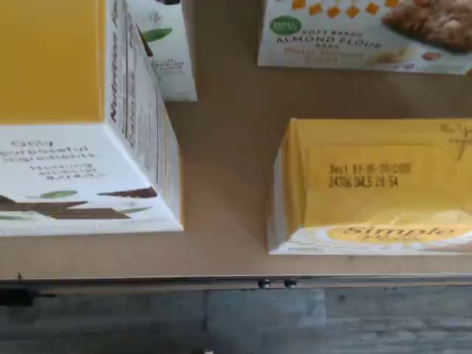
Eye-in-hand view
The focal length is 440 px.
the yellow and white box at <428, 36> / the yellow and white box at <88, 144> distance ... 23.2 centimetres.
